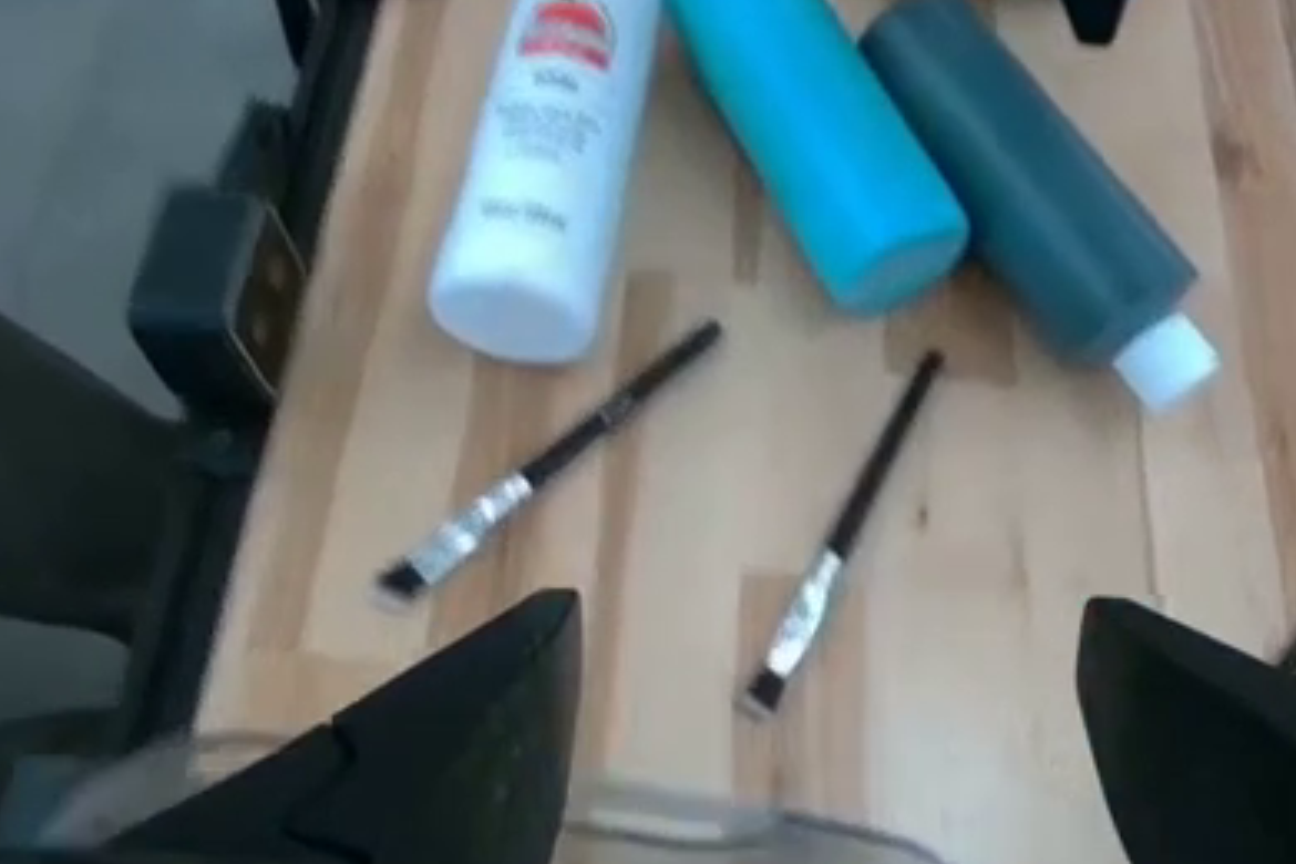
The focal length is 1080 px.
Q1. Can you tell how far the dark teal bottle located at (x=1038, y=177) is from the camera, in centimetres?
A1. 34.7 cm

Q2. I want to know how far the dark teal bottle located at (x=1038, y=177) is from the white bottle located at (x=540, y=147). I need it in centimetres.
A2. 15.9 cm

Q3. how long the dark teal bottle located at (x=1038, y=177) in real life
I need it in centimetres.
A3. 16.1 cm

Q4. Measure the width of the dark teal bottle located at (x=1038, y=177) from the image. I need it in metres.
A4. 0.048 m

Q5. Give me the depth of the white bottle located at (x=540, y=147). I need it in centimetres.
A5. 31.2 cm

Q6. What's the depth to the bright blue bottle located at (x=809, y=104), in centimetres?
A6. 34.4 cm

